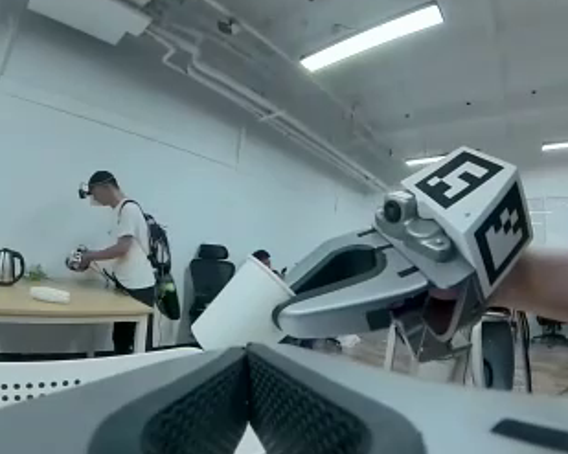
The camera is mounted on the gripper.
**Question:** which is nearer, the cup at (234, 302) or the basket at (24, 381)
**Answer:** the cup

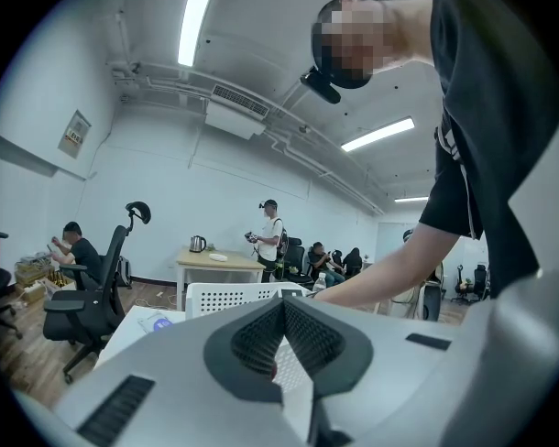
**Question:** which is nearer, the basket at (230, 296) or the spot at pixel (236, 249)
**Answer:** the basket at (230, 296)

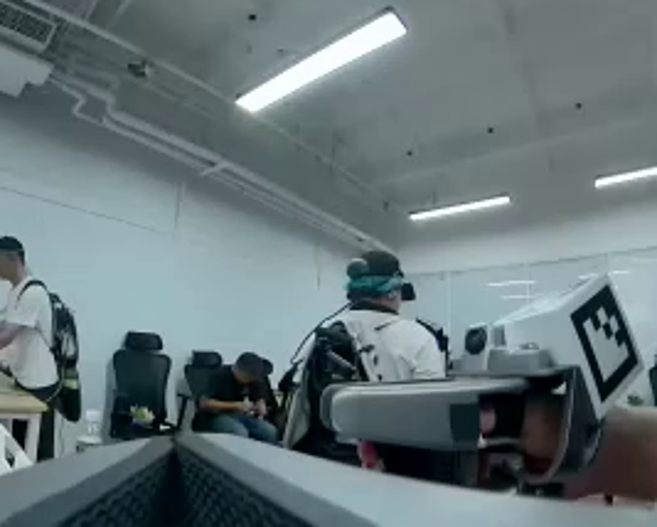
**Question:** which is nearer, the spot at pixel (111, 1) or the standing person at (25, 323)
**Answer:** the standing person at (25, 323)

